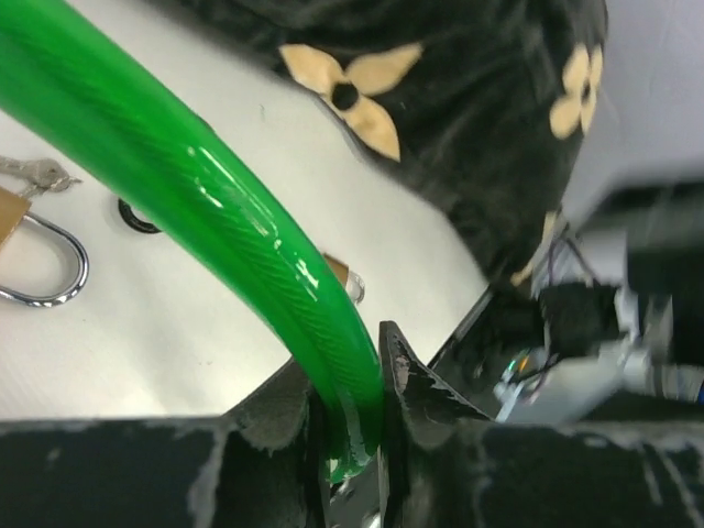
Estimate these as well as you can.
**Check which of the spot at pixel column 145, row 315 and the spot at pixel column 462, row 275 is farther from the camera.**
The spot at pixel column 462, row 275

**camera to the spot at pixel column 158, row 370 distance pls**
34.0 cm

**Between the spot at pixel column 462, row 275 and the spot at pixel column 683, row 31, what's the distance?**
41.9 cm

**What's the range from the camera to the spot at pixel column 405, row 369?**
9.9 cm

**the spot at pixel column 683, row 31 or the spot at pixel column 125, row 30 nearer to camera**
The spot at pixel column 125, row 30

